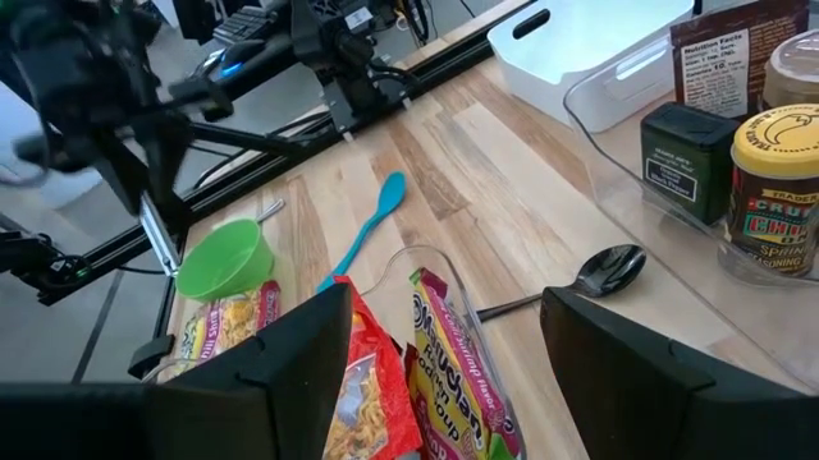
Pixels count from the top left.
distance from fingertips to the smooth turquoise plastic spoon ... 416 mm
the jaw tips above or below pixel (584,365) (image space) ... Above
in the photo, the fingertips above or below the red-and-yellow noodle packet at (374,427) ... Above
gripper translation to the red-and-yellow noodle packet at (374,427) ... Left: 26 mm / down: 89 mm / forward: 45 mm
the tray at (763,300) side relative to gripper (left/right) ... Right
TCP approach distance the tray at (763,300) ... 144 mm
